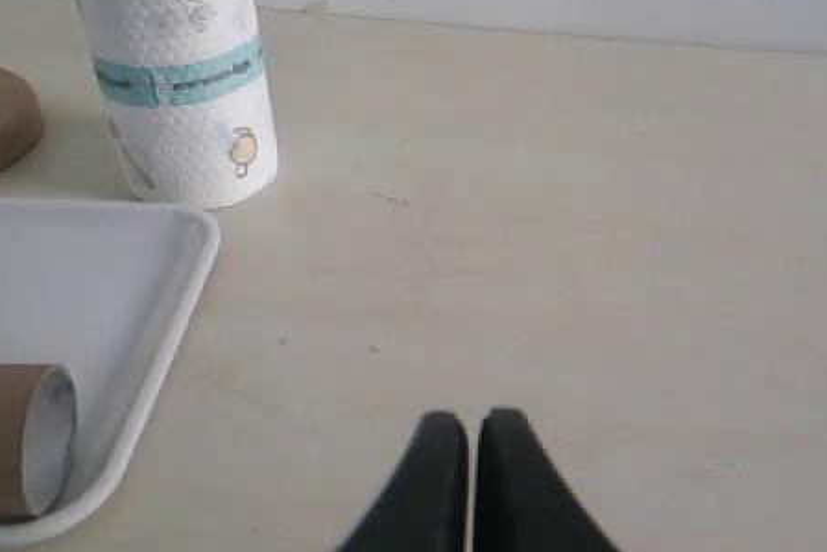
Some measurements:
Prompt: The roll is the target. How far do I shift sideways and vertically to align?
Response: 0.133 meters to the left, then 0.021 meters up

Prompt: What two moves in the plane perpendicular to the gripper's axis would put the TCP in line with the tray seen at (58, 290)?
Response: 0.186 meters to the left, then 0.096 meters down

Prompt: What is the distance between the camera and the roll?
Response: Approximately 0.408 meters

